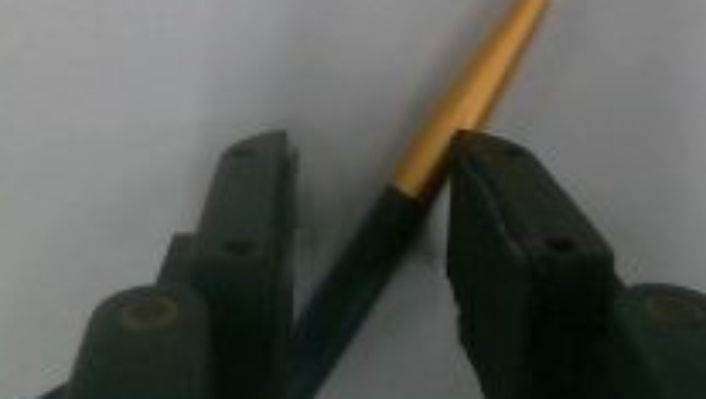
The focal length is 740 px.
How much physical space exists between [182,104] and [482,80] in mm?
46

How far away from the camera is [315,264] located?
108 millimetres

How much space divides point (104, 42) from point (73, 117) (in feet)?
0.04

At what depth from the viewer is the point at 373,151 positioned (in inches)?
4.58

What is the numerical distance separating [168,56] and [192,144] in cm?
1.4

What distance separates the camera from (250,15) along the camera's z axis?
0.364 ft

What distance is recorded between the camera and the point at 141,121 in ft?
0.36

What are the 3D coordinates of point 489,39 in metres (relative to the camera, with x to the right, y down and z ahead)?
(0.021, -0.025, 0.116)

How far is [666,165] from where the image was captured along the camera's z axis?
0.12 metres

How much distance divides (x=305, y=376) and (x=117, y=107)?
0.162 ft

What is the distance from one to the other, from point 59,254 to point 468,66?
70 millimetres

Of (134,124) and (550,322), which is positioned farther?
(134,124)

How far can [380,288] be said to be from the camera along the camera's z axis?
10.8cm

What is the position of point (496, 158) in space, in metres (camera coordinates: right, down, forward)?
(0.017, -0.005, 0.093)

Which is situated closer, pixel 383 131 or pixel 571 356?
pixel 571 356

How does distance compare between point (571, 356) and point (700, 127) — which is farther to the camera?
point (700, 127)

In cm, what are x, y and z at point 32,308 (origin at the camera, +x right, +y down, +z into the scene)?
(-5.0, 1.7, 11.2)

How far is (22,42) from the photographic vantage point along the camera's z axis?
0.11 metres

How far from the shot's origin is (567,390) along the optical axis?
0.233 ft

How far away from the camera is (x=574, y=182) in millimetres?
122

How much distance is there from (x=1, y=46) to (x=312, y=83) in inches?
1.86
